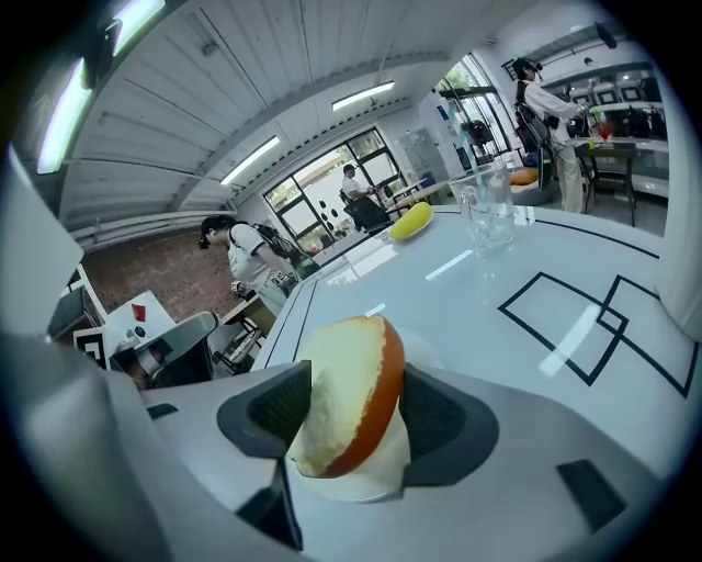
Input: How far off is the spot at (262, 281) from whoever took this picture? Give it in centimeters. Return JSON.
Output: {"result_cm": 115}
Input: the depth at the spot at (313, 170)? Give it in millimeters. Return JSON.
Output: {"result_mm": 3809}
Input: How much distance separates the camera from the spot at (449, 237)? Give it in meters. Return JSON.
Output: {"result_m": 0.29}
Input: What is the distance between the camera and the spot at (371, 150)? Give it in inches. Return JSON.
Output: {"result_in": 149}
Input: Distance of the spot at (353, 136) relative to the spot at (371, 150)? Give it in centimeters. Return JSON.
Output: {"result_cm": 61}
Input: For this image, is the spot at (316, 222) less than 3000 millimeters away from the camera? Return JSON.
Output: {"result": false}
